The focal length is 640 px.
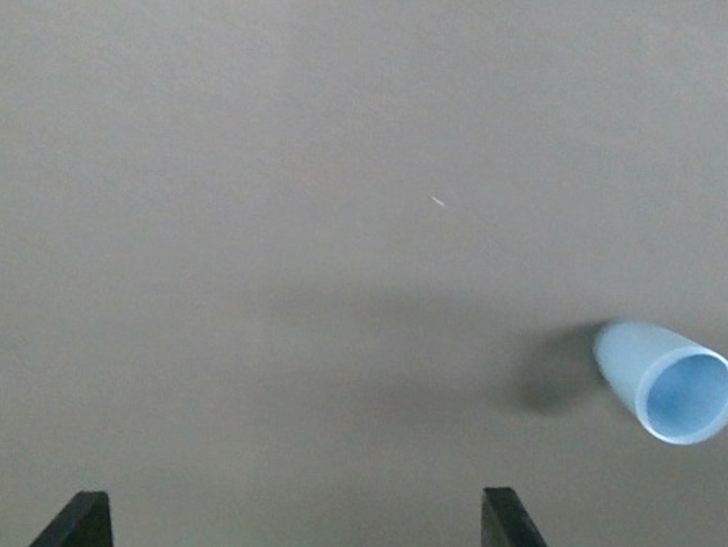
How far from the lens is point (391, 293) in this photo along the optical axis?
55.0 centimetres

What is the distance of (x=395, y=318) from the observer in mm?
556

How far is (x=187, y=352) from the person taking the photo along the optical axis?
544 mm

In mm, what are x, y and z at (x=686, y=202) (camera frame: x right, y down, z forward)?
(277, -61, 557)

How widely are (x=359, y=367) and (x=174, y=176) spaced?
22.7 cm

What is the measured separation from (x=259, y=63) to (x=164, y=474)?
371 millimetres

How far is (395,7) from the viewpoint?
490mm

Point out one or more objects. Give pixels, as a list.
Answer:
- cup (669,379)

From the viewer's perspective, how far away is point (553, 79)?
0.517 metres

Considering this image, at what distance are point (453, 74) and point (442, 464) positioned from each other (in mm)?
350

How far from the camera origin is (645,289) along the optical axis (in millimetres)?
575

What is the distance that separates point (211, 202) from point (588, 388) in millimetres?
380

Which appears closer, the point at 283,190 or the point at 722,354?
the point at 283,190

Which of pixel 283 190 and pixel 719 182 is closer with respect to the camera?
pixel 283 190

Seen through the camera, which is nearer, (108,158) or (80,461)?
(108,158)

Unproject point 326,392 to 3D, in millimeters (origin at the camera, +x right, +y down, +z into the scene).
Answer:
(-34, 107, 567)

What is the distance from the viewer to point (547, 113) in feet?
1.720

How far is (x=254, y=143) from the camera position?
505 millimetres
